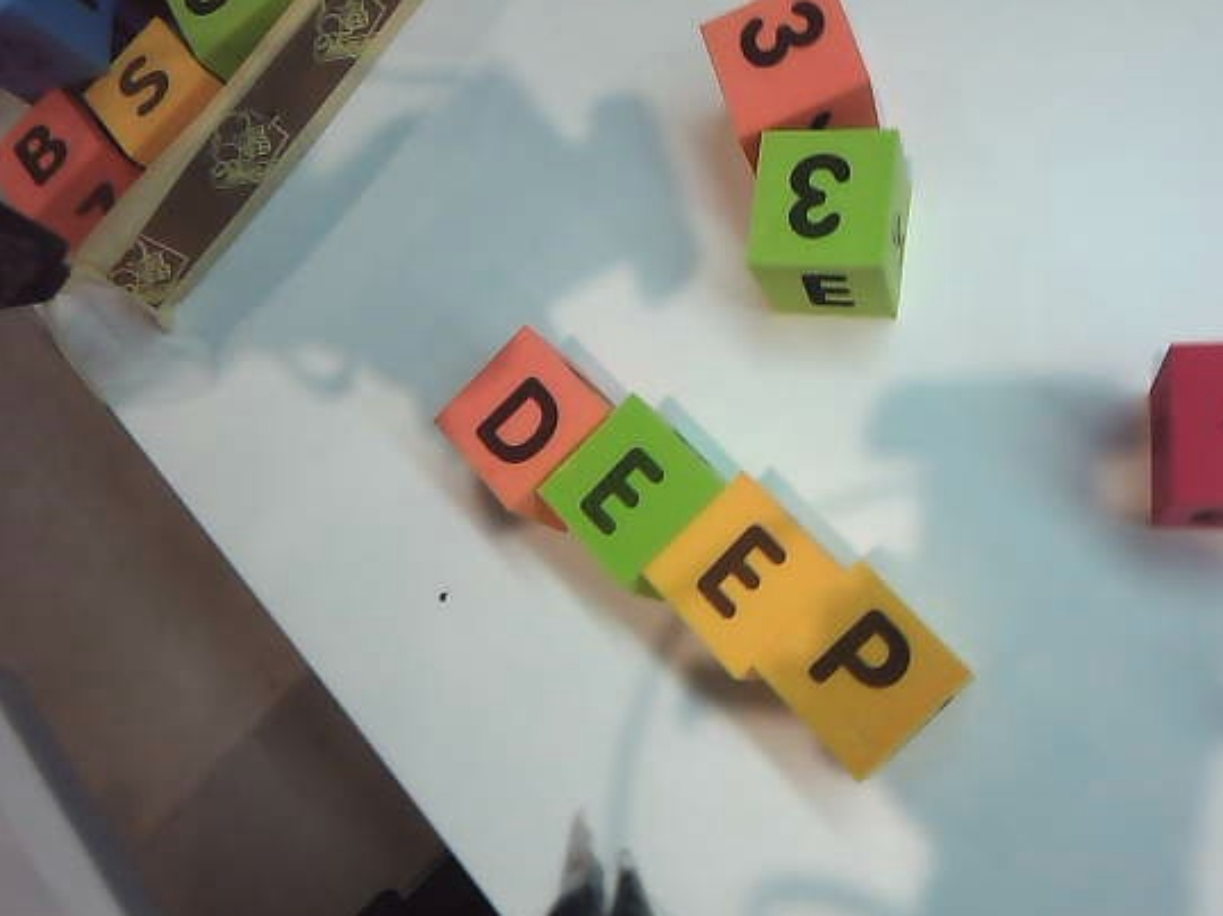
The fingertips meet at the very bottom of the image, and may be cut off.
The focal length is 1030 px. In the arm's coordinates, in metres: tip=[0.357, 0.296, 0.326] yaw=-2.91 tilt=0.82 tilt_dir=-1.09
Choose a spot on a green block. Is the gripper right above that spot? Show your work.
Green block: pixel (833, 187)
Going straight down, the gripper lands at: (888, 780)
Gap right in the picture ≈ -0.010 m
Gap up in the picture ≈ 0.203 m
Picture right, in the arm's axes = (cos(yaw), sin(yaw)) = (cos(-2.91), sin(-2.91)) = (-0.973, -0.230)
Picture up, in the arm's axes = (-sin(yaw), cos(yaw)) = (0.230, -0.973)
Move = gap right * picture right + gap up * picture up = -0.010 * (-0.973, -0.230) + 0.203 * (0.230, -0.973) = (0.056, -0.195) m
Goal = tip + move = (0.357, 0.296) + (0.056, -0.195) = (0.413, 0.101) m
Length of the move = sqrt(0.056^2 + (-0.195)^2) = 0.203 m
Lined up (within 0.02 m)? 0.203 >= 0.02, so no
